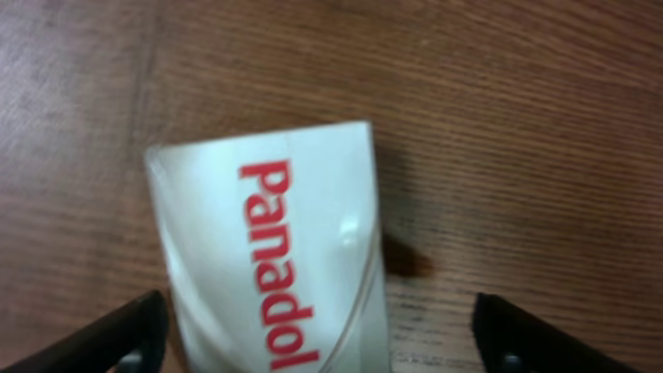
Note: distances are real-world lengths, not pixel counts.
Point x=226, y=288 and point x=186, y=20: distance? Round it.
7 cm or so.
Can you tell how far point x=160, y=169 is from the camera? Round it.
Point x=160, y=169 sits about 7 cm away.
what is distance of point x=645, y=153 to the camera
Round it.
12 cm or so.
How far is point x=226, y=288 from me, looking through this camera? Round it.
Close to 7 cm.
From where this photo was taken, how far away is point x=322, y=279? Round it.
8 cm.
